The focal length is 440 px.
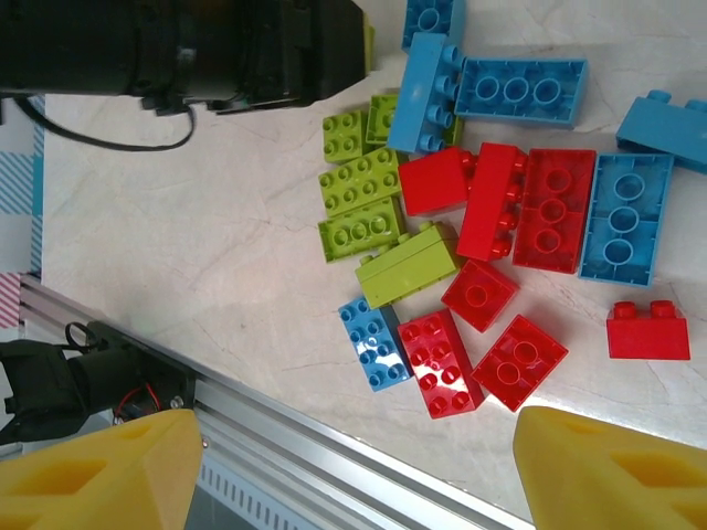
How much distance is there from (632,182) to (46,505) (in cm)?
24.8

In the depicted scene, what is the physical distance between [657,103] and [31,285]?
0.752 meters

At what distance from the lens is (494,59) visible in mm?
237

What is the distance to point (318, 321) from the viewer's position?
34.5cm

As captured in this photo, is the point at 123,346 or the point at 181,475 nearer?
the point at 181,475

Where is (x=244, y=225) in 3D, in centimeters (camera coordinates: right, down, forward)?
(-9.2, -3.6, 38.4)

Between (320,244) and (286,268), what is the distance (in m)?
0.041

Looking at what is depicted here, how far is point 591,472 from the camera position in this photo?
64 millimetres

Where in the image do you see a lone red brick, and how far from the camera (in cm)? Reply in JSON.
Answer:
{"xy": [647, 329], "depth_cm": 20.1}

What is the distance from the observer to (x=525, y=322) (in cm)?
24.0

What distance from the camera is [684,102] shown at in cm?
21.3

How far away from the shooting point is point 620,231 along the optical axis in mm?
211

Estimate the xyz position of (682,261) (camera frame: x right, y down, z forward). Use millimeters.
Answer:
(168, -3, 217)

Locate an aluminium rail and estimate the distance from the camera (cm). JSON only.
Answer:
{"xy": [286, 424], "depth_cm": 37.1}

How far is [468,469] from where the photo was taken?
0.285 m

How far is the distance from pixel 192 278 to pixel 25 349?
155 mm

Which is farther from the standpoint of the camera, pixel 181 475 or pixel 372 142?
pixel 372 142

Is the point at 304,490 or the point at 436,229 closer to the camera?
the point at 436,229

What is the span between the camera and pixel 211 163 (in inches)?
15.87
